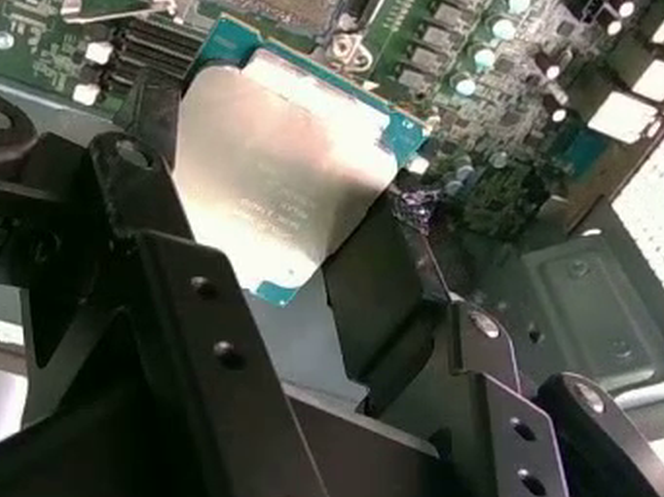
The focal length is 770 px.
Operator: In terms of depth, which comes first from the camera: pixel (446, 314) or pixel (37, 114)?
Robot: pixel (446, 314)
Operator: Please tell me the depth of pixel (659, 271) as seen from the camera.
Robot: about 311 mm
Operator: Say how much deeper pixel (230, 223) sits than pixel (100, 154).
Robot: about 40 mm
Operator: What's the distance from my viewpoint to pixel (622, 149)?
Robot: about 348 mm
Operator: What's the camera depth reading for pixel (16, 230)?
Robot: about 98 mm
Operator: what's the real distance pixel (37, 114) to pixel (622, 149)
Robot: about 251 mm
